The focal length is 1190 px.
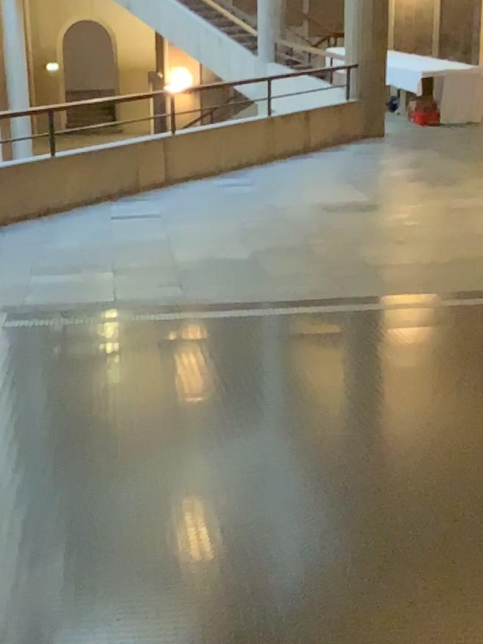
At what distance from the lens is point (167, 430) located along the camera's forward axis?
469 cm

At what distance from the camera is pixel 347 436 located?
4.58 m

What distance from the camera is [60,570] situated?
11.4ft

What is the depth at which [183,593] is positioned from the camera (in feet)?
10.9

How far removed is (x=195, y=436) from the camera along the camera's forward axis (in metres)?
4.64

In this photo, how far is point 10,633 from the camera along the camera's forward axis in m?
3.10

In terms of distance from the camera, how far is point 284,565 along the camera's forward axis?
3503mm
